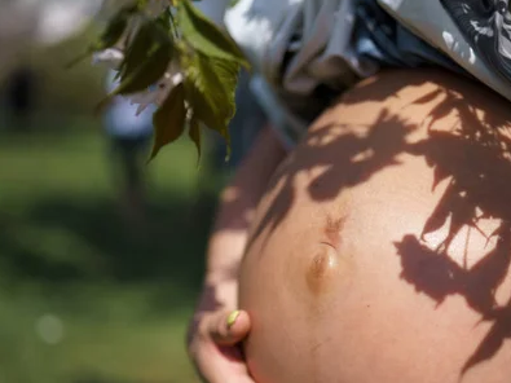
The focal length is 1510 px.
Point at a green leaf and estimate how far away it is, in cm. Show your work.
Pixel: (212, 92)
Edges: (208, 57), (227, 144)
Apparent size = sqrt((227 - 208)^2 + (144 - 57)^2) = 89 px
True size ≈ 6.0 cm
Depth = focal length * true size / apparent size = 1510 * 6.0 / 89 = 101.8 cm
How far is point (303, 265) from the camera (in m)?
1.184
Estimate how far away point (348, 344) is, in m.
1.153
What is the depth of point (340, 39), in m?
1.229
